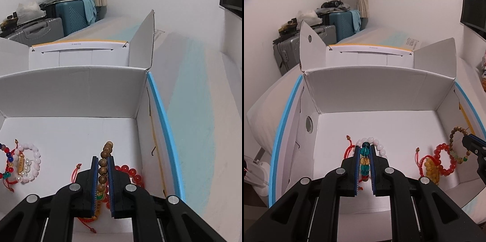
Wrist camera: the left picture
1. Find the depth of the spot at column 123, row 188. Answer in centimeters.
Around 7.5 centimeters.
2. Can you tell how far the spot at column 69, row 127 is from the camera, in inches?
I'd estimate 10.3 inches.
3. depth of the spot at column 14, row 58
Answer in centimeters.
Looks like 27.5 centimeters.
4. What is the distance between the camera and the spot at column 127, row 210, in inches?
Close to 2.4 inches.
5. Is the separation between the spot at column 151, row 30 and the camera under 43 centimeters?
Yes.
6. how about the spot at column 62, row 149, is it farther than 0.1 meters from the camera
Yes.
